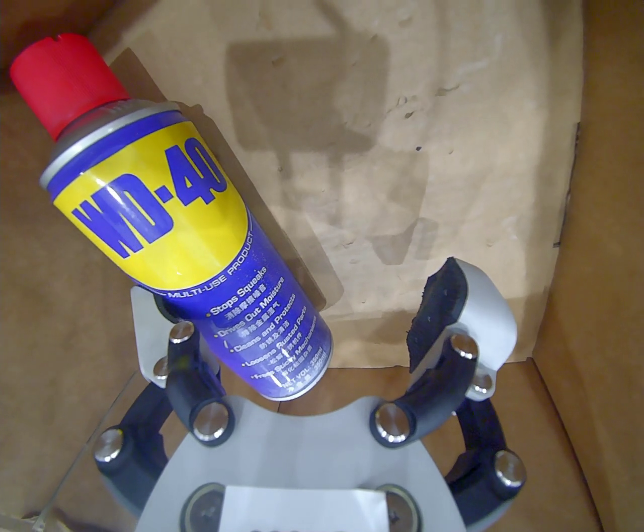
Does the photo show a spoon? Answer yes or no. no
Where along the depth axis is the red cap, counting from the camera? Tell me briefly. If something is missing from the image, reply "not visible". Around 0.074 meters.
